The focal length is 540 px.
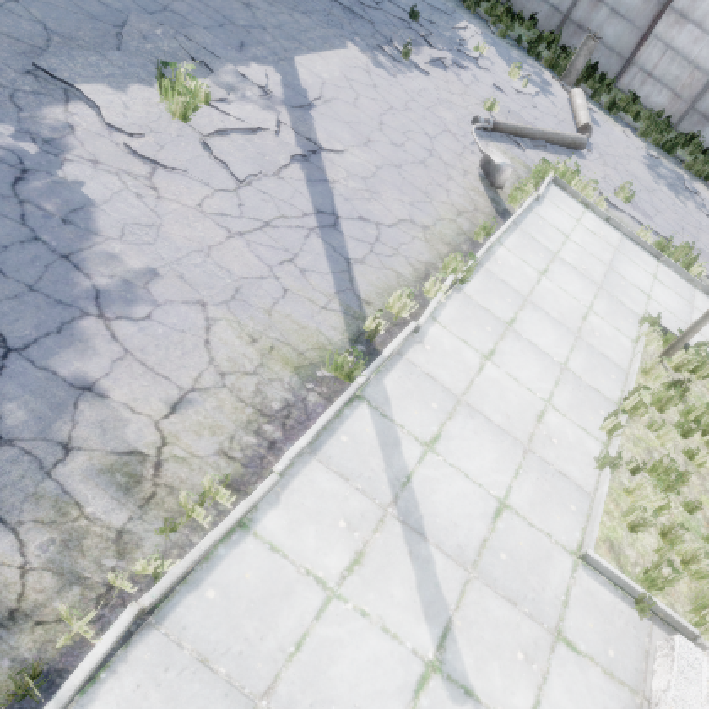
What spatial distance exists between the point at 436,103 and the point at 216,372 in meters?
9.77

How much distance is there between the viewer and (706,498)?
694 cm

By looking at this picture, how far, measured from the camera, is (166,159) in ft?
24.4

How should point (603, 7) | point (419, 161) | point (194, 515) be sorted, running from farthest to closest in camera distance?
1. point (603, 7)
2. point (419, 161)
3. point (194, 515)

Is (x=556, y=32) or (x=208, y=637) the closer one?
(x=208, y=637)

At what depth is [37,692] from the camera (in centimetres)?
316

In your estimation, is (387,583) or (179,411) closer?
(387,583)

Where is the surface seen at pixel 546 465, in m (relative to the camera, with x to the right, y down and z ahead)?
(2.32, 1.35, 6.23)

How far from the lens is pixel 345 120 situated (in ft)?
33.9

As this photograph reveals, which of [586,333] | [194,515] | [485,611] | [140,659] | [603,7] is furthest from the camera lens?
[603,7]

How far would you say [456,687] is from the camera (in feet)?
13.3

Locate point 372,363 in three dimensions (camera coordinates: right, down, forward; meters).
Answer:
(0.21, 0.14, 6.11)

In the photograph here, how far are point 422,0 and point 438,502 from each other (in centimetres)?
1738

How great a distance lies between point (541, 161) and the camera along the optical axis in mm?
13076

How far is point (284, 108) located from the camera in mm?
9671

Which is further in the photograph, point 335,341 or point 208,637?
point 335,341

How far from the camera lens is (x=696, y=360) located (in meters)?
8.92

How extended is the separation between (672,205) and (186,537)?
15921 mm

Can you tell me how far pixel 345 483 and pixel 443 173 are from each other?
732 centimetres

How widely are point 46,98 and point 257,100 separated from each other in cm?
320

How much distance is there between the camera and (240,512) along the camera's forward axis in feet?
14.3

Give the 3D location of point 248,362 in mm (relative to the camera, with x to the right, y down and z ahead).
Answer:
(-1064, 114, 5682)

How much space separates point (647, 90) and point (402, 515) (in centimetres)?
2273
